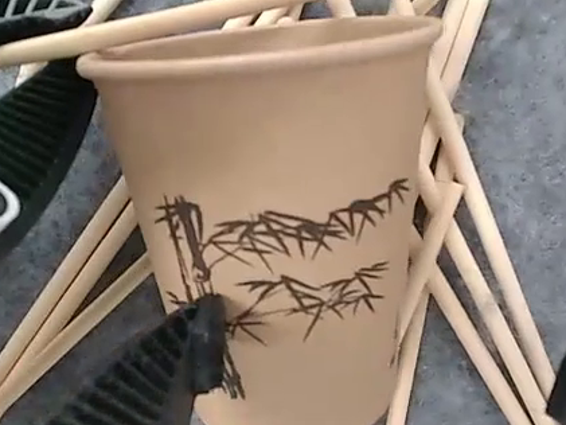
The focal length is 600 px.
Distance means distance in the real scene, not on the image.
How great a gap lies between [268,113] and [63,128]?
0.051 metres

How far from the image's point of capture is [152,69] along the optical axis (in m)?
0.098

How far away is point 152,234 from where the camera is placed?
12.4 centimetres

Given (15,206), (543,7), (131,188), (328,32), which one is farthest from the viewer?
(543,7)

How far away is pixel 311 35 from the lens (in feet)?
0.498

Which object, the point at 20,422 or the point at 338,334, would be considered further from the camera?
the point at 20,422

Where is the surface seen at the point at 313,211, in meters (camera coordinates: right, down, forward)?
(0.006, 0.000, 0.110)

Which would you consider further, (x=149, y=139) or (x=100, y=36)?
(x=100, y=36)

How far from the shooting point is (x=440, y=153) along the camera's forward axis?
182 mm

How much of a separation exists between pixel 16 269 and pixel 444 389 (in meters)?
0.138

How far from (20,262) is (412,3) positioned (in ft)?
0.464

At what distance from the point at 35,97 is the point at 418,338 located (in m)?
0.128

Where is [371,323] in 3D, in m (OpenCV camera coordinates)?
(0.019, 0.024, 0.130)

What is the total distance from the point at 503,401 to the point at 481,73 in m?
0.100

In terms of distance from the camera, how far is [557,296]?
18.7cm

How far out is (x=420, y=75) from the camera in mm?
113

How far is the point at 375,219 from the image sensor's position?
0.117 m

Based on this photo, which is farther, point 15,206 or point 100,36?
point 100,36

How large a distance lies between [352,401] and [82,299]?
3.61 inches

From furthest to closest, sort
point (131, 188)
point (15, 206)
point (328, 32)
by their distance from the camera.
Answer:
point (328, 32)
point (131, 188)
point (15, 206)

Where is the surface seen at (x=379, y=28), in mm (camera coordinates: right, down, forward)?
(22, -42, 138)

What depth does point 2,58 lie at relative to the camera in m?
0.126

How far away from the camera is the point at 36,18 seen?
134 mm
